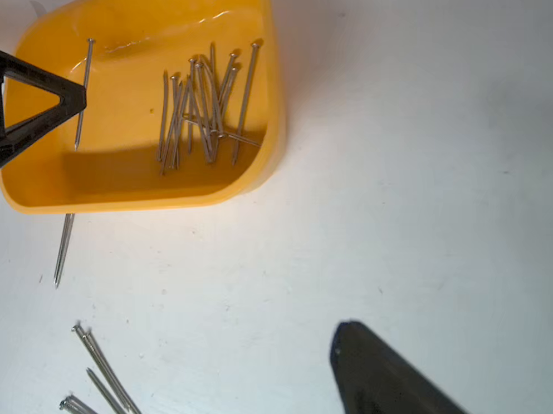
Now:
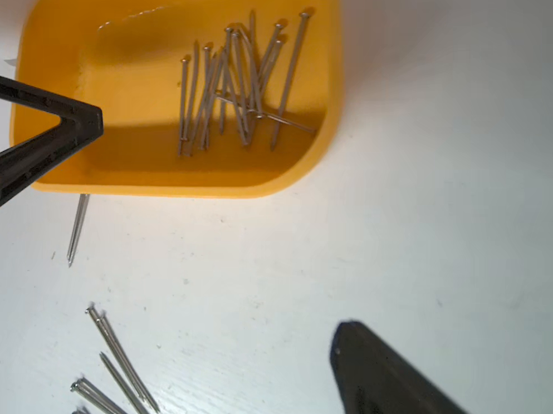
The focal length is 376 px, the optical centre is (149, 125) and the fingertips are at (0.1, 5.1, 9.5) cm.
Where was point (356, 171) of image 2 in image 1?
[305, 178]
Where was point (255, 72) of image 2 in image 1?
[216, 96]
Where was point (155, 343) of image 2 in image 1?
[138, 354]
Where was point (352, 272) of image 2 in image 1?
[307, 269]
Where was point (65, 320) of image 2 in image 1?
[53, 340]
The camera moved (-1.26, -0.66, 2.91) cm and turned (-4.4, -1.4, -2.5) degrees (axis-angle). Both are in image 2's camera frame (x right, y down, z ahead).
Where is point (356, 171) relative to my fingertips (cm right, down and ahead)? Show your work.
In image 1: (305, 178)
Lens distortion: small
With the camera's turn undone = (305, 178) rotated by (4.4, 1.4, 2.5) degrees = (313, 156)
Disparity in x = 313 - 356 = -43 px
Pixels from centre = 313 - 149 = 164 px
Depth = (focal length * move right - pixels from centre * move ahead) / disparity = (376 * (-1.26) - 164 * 2.91) / (-43) = (-473.76 - 477.24) / (-43) = -951 / (-43) = 22.1 cm
Right of the camera: about 12.1 cm
Down from the camera: about 2.5 cm
Offset = (right, down, depth) - fingertips = (12.1, 2.5, 22.1) - (0.1, 5.1, 9.5) = (12.0, -2.6, 12.6) cm
Between the fingers? no
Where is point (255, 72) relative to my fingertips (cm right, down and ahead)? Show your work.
In image 1: (216, 96)
Lens distortion: small
With the camera's turn undone = (216, 96) rotated by (4.4, 1.4, 2.5) degrees = (228, 70)
Disparity in x = 228 - 255 = -27 px
Pixels from centre = 228 - 149 = 79 px
Depth = (focal length * move right - pixels from centre * move ahead) / disparity = (376 * (-1.26) - 79 * 2.91) / (-27) = (-473.76 - 229.89) / (-27) = -703.65 / (-27) = 26.1 cm
Right of the camera: about 7.4 cm
Down from the camera: about -3.5 cm
Offset = (right, down, depth) - fingertips = (7.4, -3.5, 26.1) - (0.1, 5.1, 9.5) = (7.3, -8.6, 16.6) cm
Between the fingers? no
